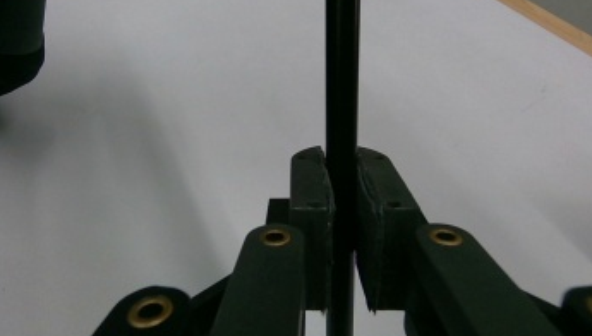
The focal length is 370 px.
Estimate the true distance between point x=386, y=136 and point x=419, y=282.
194 millimeters
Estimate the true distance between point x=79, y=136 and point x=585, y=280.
300 millimeters
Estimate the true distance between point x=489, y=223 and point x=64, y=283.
222 millimeters
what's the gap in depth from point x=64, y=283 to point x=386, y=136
83 millimeters
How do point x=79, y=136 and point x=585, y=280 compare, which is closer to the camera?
point x=585, y=280
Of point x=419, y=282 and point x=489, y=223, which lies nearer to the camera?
point x=419, y=282
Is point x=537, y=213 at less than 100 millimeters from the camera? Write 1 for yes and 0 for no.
0
